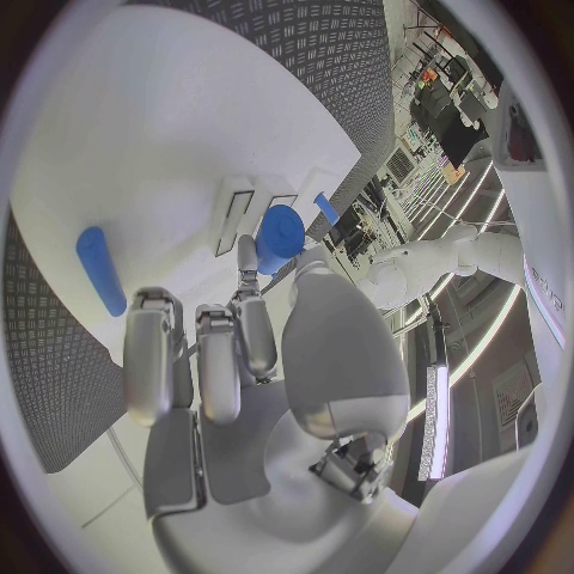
I want to know how far the spot at pixel (x=184, y=207) is from the spot at pixel (x=232, y=224). (Unit: cm)
Answer:
4.0 cm
Guess how far the spot at pixel (x=172, y=224) is from the lens. (Unit: cm)
Answer:
8.5 cm
Let me know whether the spot at pixel (x=184, y=207) is farther from the camera than 6 cm. (yes/no)
Answer:
Yes
Range to the spot at pixel (x=232, y=152)? (Unit: cm)
Answer:
8.2 cm
